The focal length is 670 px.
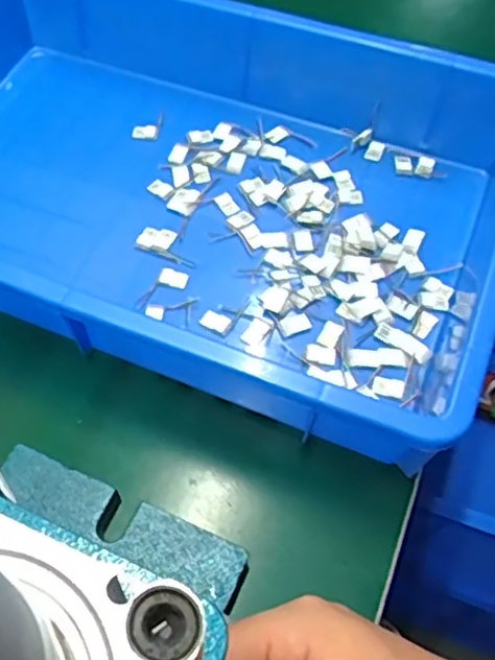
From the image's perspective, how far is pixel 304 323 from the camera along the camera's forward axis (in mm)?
443

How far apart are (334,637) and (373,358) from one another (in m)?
0.210

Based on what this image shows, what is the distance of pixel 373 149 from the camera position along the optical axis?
1.740 ft

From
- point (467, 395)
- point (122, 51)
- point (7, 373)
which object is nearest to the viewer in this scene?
point (467, 395)

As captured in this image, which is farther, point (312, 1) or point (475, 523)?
point (312, 1)

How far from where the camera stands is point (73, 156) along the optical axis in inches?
20.28

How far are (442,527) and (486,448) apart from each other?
0.895 feet

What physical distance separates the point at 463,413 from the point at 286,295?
15.4 cm

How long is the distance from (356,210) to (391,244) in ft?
0.126

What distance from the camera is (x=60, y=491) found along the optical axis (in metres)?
0.360

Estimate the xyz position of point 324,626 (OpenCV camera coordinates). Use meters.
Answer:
(0.029, 0.114, 0.256)

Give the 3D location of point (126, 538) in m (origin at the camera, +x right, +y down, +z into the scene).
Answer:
(-0.065, 0.113, 0.351)

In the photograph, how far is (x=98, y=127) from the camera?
534 millimetres

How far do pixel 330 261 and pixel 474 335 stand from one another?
0.133m

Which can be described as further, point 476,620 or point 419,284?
point 476,620

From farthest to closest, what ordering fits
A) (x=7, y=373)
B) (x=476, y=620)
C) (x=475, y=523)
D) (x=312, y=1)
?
(x=312, y=1) > (x=476, y=620) > (x=475, y=523) > (x=7, y=373)

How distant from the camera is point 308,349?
43.3 centimetres

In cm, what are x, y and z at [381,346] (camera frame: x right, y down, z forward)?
(8.4, 1.1, 43.8)

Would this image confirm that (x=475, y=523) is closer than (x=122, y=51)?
No

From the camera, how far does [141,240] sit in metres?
0.471

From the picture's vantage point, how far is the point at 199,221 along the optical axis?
0.483 m

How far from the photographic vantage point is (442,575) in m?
0.833

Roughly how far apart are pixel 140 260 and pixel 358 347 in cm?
15.9
